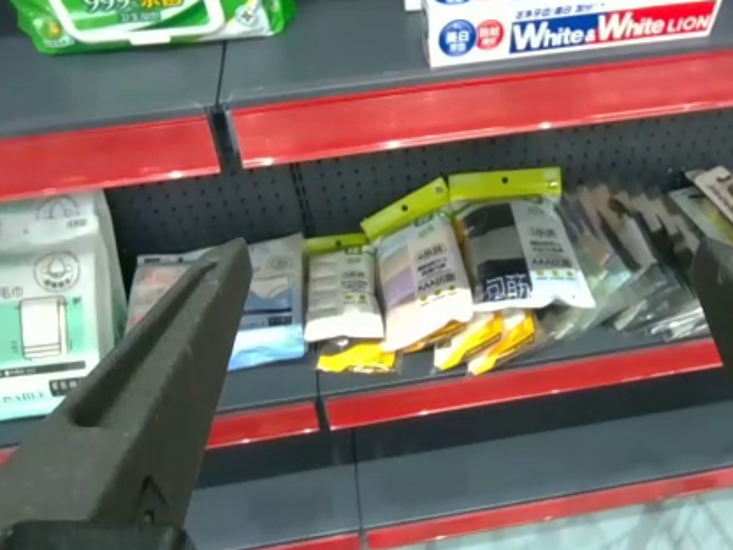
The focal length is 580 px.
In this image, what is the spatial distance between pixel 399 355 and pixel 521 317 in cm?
16.1

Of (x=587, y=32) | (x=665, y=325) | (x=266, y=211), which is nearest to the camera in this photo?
(x=587, y=32)

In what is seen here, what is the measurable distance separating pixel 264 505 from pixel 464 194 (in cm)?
64.5

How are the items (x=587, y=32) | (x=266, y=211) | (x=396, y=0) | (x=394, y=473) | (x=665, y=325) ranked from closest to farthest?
1. (x=587, y=32)
2. (x=396, y=0)
3. (x=665, y=325)
4. (x=266, y=211)
5. (x=394, y=473)

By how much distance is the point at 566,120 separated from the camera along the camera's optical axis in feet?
1.334

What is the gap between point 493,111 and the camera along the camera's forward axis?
40.4 centimetres

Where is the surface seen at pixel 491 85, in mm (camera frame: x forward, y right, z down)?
(396, 86, -131)

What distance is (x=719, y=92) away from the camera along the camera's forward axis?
40.8 centimetres

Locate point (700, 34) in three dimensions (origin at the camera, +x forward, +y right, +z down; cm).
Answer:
(40.1, 24.3, -17.6)

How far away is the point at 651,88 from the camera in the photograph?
0.403 metres

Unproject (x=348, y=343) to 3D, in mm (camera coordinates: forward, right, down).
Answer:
(750, -22, 88)

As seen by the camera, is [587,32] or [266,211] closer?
[587,32]

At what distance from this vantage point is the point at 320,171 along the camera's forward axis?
796mm

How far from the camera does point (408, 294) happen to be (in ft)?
2.394

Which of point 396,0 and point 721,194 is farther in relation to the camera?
point 721,194

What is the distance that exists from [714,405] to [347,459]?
684 mm

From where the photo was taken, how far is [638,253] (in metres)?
0.737

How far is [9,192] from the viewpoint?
0.424m

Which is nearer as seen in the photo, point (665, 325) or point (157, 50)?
point (157, 50)

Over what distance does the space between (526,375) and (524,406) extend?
0.409 meters

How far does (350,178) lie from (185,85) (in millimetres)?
397

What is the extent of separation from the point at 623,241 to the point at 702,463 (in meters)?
0.485

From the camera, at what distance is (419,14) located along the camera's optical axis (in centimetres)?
46.7
